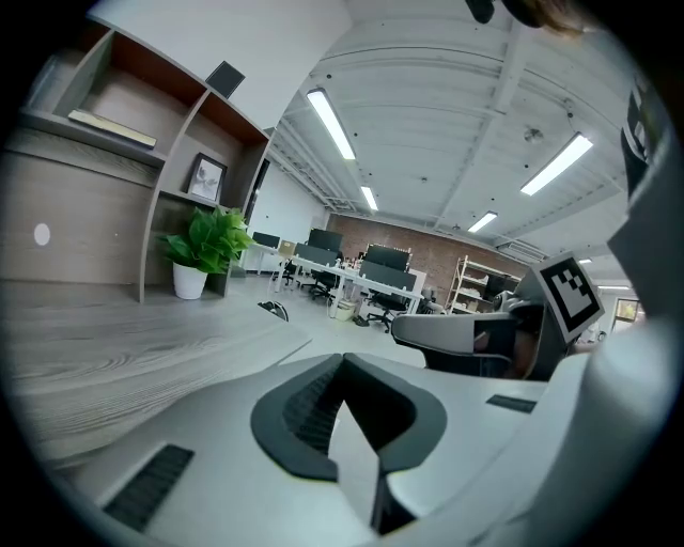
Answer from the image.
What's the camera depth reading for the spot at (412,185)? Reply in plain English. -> The depth is 2.97 m.
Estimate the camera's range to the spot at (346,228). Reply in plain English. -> Around 5.18 m.
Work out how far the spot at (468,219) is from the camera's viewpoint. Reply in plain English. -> Roughly 3.32 m.
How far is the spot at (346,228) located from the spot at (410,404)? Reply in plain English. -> The distance is about 5.33 m.
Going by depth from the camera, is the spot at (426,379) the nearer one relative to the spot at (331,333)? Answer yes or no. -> yes
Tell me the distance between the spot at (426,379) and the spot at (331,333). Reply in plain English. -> They're about 2.09 m apart.
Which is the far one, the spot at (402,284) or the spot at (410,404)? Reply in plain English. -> It's the spot at (402,284).
